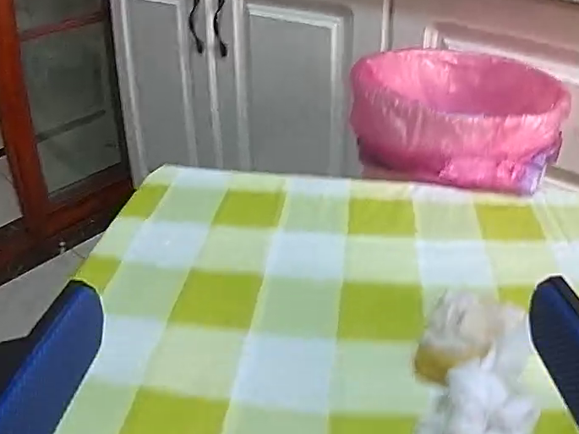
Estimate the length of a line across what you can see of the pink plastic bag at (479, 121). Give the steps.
True size ≈ 21.4 cm
Opposite edges: (352, 108), (561, 130)
Size in the image = sqrt((561 - 352)^2 + (130 - 108)^2) = 210 px
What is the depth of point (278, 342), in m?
0.309
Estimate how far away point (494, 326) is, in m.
0.281
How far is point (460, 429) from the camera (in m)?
0.219
